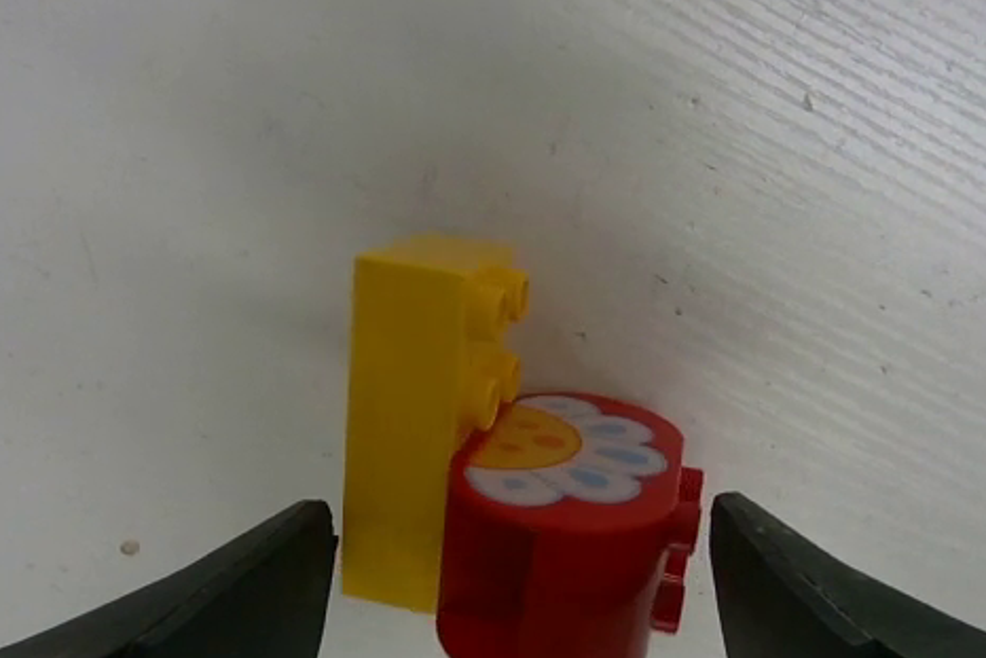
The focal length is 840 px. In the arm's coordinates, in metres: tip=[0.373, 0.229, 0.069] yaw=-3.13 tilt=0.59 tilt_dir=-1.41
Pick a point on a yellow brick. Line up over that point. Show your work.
Yellow brick: pixel (409, 422)
Spot straight below the gripper: (520, 513)
Gap right in the picture ≈ -0.017 m
Gap up in the picture ≈ 0.019 m
Picture right, in the arm's axes = (cos(yaw), sin(yaw)) = (cos(-3.13), sin(-3.13)) = (-1.000, -0.012)
Picture up, in the arm's axes = (-sin(yaw), cos(yaw)) = (0.012, -1.000)
Move = gap right × picture right + gap up × picture up = -0.017 × (-1.000, -0.012) + 0.019 × (0.012, -1.000) = (0.017, -0.019) m
New position = tip + move = (0.373, 0.229) + (0.017, -0.019) = (0.390, 0.210) m
Distance to move = √(0.017² + (-0.019)²) = 0.025 m
Lined up before moving (within 0.02 m)? 0.025 ≥ 0.02, so no
